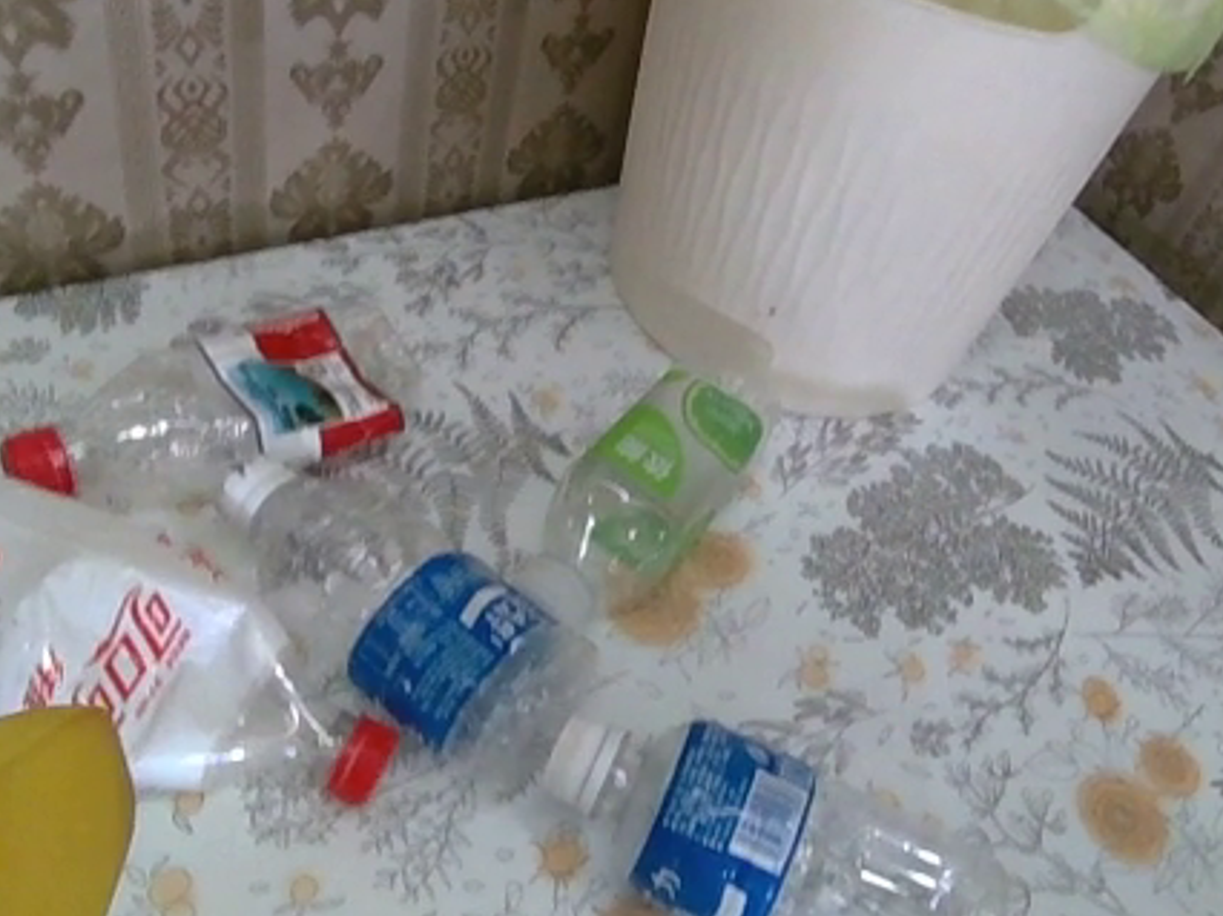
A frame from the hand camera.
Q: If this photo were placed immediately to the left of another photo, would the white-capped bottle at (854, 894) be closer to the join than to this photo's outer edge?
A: Yes
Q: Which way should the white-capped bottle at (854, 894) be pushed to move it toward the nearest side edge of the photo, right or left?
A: Right
